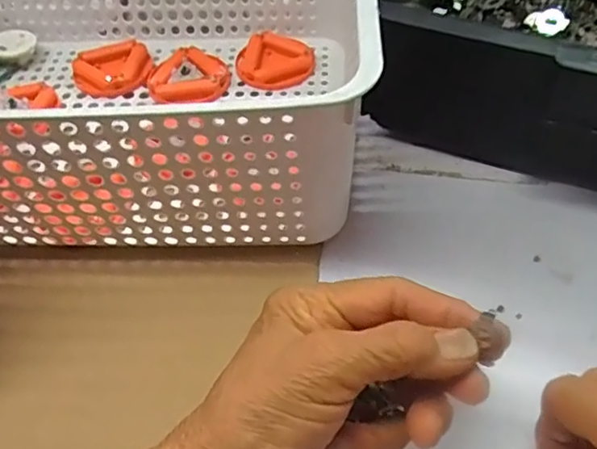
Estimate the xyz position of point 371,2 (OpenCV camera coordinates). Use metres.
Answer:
(0.039, -0.119, 0.323)

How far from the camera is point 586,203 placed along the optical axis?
0.390m

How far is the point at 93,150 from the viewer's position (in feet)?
0.992

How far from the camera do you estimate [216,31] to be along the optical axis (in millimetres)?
520

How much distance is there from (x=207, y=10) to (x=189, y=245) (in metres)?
0.234

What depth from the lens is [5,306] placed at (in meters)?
0.365

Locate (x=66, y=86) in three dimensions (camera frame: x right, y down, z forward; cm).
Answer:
(-19.1, -11.4, 49.9)

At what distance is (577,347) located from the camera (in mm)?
333

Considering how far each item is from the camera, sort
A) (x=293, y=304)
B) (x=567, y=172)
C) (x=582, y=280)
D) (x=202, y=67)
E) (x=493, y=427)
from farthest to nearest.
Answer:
(x=202, y=67), (x=567, y=172), (x=582, y=280), (x=493, y=427), (x=293, y=304)

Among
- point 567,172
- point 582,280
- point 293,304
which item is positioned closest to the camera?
point 293,304

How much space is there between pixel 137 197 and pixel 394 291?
15.9 centimetres

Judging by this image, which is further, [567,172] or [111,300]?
[567,172]

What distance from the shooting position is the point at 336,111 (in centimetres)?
28.9

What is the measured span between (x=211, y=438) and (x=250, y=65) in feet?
1.113

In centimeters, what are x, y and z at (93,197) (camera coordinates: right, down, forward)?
(-11.3, -1.5, 33.6)

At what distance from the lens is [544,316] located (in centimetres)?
34.5

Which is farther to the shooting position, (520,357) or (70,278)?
(70,278)

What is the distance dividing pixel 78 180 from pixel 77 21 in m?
0.262

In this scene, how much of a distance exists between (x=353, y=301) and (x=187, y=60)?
0.303m

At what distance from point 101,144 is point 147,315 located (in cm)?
10.6

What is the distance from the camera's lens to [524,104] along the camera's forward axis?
0.410m

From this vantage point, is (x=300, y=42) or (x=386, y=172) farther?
(x=300, y=42)

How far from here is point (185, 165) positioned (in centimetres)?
31.4
